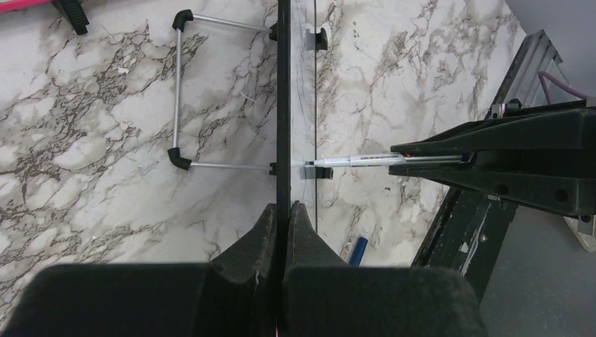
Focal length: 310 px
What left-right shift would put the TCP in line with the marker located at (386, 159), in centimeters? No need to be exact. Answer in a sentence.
Measured sideways from the fingers, the position of the marker located at (386, 159) is 8 cm to the right.
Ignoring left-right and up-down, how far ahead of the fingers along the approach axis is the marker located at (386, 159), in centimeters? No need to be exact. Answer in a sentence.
Projected onto the approach axis, the distance from the fingertips to the marker located at (386, 159) comes to 8 cm.
